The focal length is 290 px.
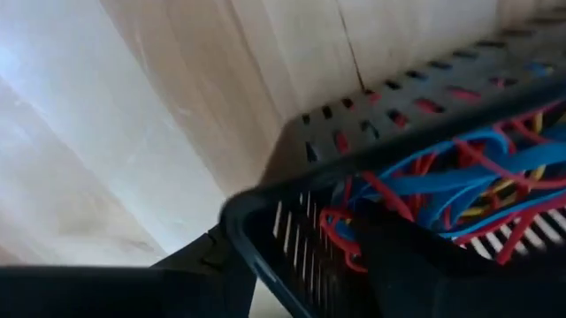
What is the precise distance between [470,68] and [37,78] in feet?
0.44

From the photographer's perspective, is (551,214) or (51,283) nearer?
(51,283)

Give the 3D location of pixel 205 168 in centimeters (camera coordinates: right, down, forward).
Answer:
(-3.1, 0.3, 11.6)

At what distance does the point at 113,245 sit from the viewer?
13.7 centimetres

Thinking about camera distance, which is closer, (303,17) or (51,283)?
(51,283)

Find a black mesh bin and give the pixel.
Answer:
[292, 238]

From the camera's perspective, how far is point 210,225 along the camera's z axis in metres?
0.13

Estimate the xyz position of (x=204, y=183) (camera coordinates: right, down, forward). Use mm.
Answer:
(-33, 9, 120)

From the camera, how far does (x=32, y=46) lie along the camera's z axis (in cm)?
8.9

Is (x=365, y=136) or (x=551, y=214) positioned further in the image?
(x=551, y=214)

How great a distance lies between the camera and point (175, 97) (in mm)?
100

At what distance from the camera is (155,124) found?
0.343 ft

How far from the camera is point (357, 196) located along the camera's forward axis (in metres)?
0.11

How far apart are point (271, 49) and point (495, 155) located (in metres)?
0.08

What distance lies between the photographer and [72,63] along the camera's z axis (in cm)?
9.2

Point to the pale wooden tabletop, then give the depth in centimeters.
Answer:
[151, 115], 10.3 centimeters

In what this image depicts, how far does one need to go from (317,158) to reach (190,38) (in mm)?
58

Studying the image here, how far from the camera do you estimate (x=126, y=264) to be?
146mm

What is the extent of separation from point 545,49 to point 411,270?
0.06m
